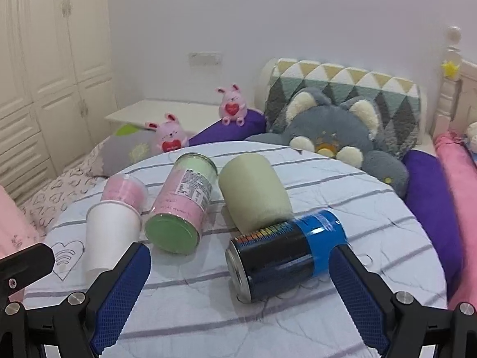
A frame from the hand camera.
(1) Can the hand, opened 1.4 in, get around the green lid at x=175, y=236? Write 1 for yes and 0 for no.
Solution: 0
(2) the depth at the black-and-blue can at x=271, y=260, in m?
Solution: 0.205 m
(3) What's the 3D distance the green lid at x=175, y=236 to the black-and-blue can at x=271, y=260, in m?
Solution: 0.112 m
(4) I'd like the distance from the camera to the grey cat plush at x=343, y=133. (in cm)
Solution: 81.0 cm
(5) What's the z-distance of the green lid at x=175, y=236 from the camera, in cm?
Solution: 26.3 cm
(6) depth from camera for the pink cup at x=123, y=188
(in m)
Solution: 0.302 m
